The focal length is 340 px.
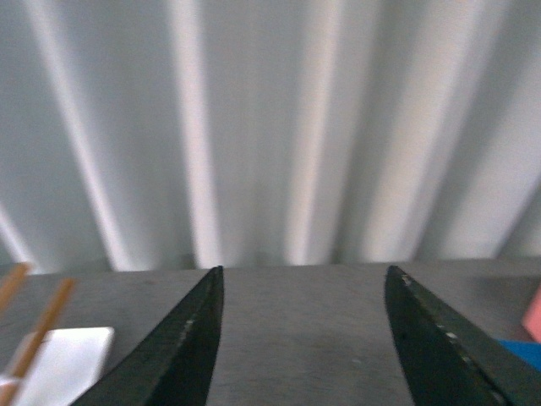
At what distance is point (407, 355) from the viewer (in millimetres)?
86

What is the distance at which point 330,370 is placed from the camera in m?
0.44

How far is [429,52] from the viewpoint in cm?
39.0

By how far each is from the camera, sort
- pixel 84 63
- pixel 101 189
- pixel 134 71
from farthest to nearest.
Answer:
pixel 101 189
pixel 134 71
pixel 84 63

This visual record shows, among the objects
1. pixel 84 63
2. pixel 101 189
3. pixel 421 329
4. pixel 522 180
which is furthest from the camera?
pixel 522 180

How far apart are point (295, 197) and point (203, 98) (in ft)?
0.67

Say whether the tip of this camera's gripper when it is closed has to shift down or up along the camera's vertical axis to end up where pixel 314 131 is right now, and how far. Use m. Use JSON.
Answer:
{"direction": "up", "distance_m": 0.121}

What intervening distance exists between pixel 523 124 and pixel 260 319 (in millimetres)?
469

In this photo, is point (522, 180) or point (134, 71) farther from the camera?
point (522, 180)

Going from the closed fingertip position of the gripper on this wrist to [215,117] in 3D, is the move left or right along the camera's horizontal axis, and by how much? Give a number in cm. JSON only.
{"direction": "left", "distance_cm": 7.8}

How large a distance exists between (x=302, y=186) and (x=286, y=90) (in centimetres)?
14.0

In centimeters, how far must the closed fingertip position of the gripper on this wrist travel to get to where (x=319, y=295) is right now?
47.9

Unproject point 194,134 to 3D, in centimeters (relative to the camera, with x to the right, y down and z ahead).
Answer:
(-9.7, -9.4, 43.4)

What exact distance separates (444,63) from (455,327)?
0.40m

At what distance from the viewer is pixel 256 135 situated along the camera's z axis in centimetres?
46.6

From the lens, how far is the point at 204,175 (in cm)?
46.7

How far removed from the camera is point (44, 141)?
0.46m

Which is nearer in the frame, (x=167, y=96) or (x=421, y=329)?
(x=421, y=329)

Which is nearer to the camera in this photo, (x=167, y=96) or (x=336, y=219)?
(x=167, y=96)

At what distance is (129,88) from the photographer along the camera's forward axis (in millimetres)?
410

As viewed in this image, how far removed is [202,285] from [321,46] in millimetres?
368

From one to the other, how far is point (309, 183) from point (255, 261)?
20.1cm

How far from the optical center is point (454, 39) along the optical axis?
37.5 centimetres

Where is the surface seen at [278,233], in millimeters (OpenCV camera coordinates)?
(14, 43, 580)

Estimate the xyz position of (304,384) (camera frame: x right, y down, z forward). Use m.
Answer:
(0.044, 0.223, 0.424)

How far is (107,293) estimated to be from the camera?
1.758ft

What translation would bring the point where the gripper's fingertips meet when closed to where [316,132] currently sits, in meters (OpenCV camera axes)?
(0.052, -0.120, 0.340)
